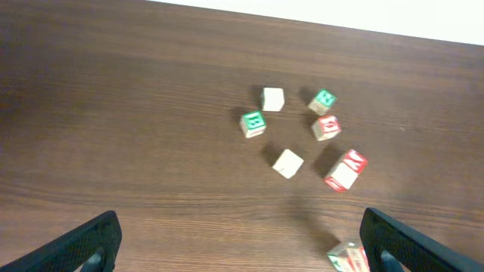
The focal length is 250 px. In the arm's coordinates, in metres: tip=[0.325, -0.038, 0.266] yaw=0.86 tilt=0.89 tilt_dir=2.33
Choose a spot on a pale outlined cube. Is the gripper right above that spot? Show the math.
Pale outlined cube: pixel (252, 121)
Where the gripper would land: (217, 240)
Offset right in the picture ≈ 0.046 m
Offset up in the picture ≈ 0.178 m
Picture right, in the arm's axes = (cos(yaw), sin(yaw)) = (cos(0.86), sin(0.86)) = (0.652, 0.758)
Picture up, in the arm's axes = (-sin(yaw), cos(yaw)) = (-0.758, 0.652)
Move = offset right × picture right + offset up × picture up = 0.046 × (0.652, 0.758) + 0.178 × (-0.758, 0.652) = (-0.105, 0.151) m
Target = tip + move = (0.325, -0.038) + (-0.105, 0.151) = (0.220, 0.113) m
Distance to move = √((-0.105)² + 0.151²) = 0.184 m
Lined up (within 0.02 m)? 0.184 ≥ 0.02, so no
